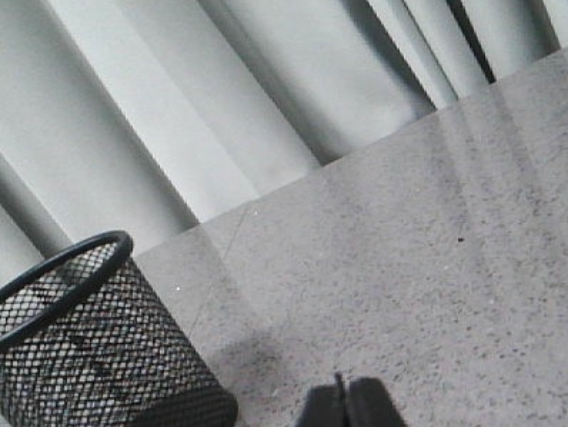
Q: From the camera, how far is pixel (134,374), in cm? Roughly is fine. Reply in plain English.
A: The depth of pixel (134,374) is 29cm.
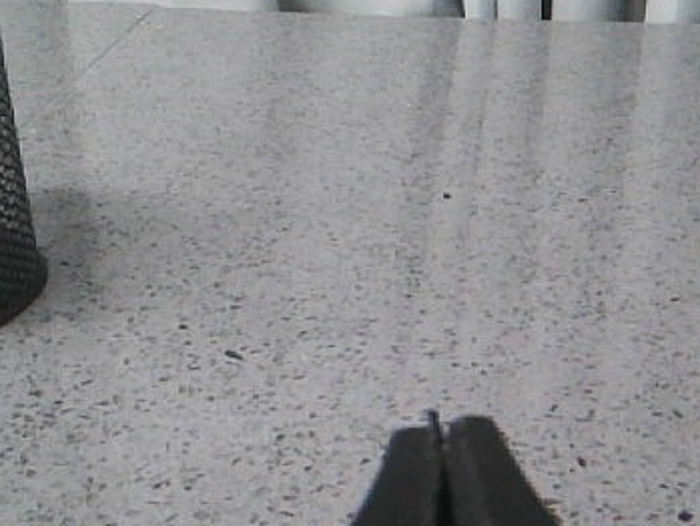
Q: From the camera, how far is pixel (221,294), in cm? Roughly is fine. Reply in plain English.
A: The depth of pixel (221,294) is 31cm.
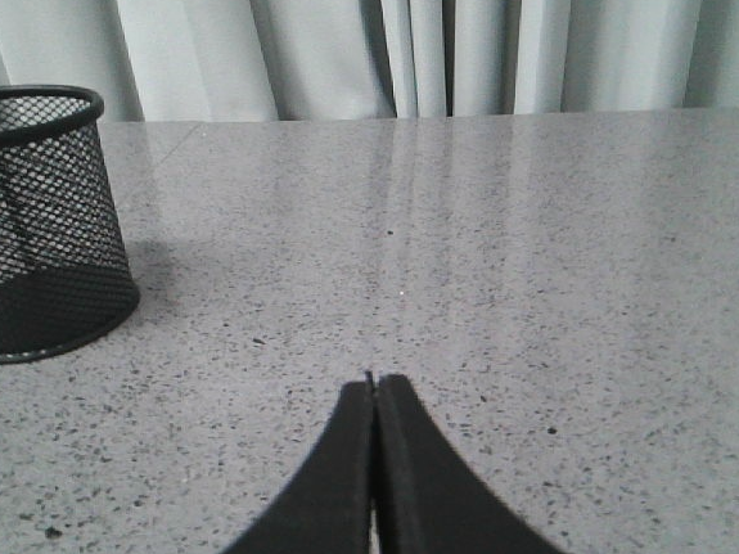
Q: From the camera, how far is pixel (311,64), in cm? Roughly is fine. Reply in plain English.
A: The depth of pixel (311,64) is 61cm.
